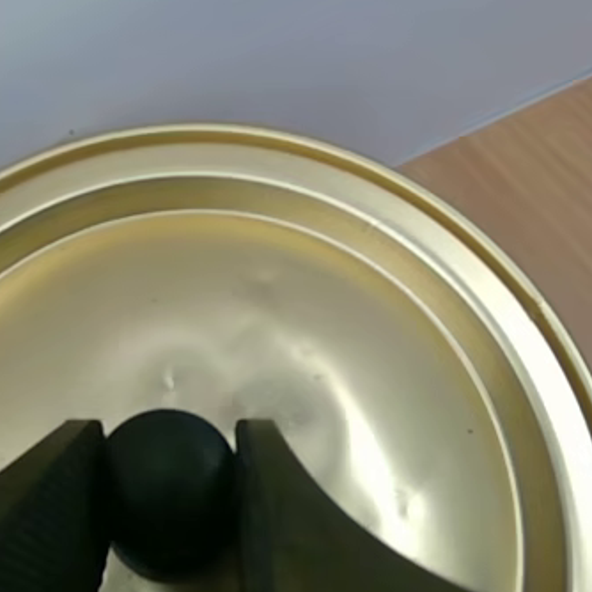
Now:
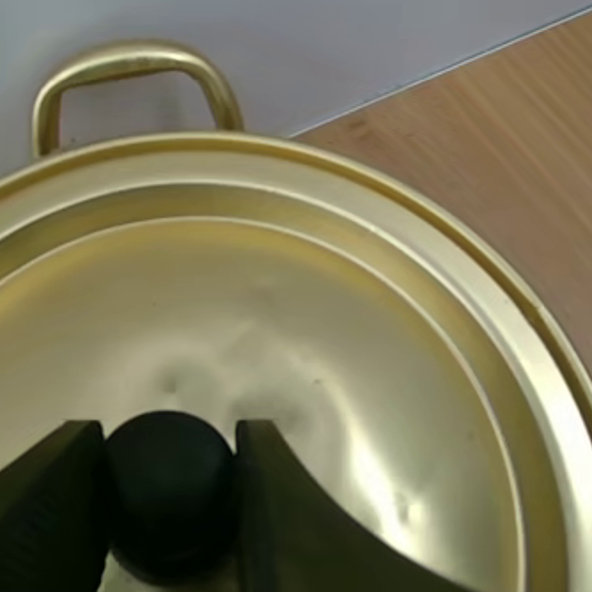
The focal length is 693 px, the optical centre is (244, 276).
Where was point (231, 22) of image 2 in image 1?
[248, 105]
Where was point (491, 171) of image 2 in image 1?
[508, 232]
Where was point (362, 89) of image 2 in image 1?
[378, 156]
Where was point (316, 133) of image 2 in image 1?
hidden
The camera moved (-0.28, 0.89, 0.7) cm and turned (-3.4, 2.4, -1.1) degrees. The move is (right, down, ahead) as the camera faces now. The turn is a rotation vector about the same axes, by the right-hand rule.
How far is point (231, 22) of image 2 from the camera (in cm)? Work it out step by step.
Match in image 1: (248, 105)
Lens distortion: small
Without the rotation = (248, 105) rotated by (3.4, -2.4, 1.1) degrees = (223, 60)
Shift in y = 60 − 22 = 38 px
Pixels from centre = 60 − 276 = -216 px
Depth = (focal length × move down − pixels from centre × move ahead) / shift = (693 × 0.89 − (-216) × 0.7) / 38 = (616.77 − (-151.2)) / 38 = 767.97 / 38 = 20.2 cm
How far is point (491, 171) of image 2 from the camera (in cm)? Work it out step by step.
Match in image 1: (508, 232)
Lens distortion: small
Without the rotation = (508, 232) rotated by (3.4, -2.4, 1.1) degrees = (478, 196)
Shift in y = 196 − 171 = 25 px
Pixels from centre = 196 − 276 = -80 px
Depth = (focal length × move down − pixels from centre × move ahead) / shift = (693 × 0.89 − (-80) × 0.7) / 25 = (616.77 − (-56)) / 25 = 672.77 / 25 = 26.9 cm
